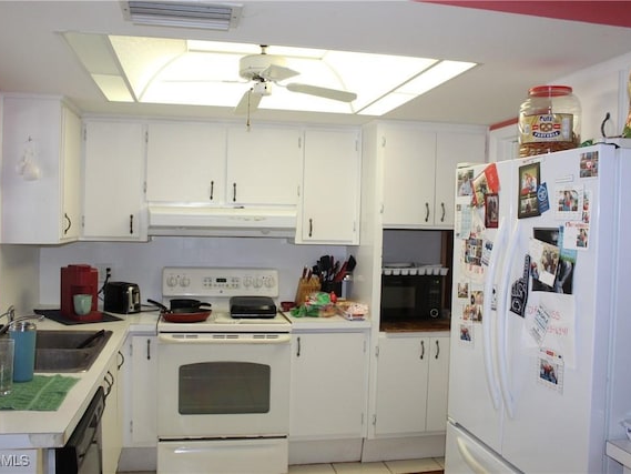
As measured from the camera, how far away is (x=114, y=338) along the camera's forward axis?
9.40ft

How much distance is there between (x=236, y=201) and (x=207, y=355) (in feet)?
3.21

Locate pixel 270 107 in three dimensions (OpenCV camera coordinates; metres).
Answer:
(-0.26, -0.75, 3.26)

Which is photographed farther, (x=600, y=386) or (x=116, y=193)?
(x=116, y=193)

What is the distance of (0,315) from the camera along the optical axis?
254 cm

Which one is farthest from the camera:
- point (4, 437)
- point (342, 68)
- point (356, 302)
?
point (356, 302)

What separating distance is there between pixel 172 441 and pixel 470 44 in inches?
103

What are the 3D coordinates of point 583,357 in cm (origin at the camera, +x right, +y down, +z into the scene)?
(80, 36, 169)

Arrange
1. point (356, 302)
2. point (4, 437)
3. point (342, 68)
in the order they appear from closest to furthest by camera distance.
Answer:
point (4, 437) < point (342, 68) < point (356, 302)

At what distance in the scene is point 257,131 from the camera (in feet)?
11.7

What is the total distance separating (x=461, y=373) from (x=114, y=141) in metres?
2.45

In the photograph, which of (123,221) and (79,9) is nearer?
(79,9)

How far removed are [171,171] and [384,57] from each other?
1.51m

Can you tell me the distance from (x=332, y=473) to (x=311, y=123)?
2.16 meters

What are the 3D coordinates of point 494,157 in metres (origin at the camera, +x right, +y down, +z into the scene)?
(1.12, -0.50, 3.55)

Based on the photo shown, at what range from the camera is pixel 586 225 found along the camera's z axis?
1683mm

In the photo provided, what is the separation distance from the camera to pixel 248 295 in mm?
3771

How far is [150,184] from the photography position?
350cm

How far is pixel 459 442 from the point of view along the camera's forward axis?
7.73 feet

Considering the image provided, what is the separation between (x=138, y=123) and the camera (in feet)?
11.4

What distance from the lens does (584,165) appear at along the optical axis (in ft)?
5.59

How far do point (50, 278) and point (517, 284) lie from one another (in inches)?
119

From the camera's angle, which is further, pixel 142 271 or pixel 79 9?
pixel 142 271
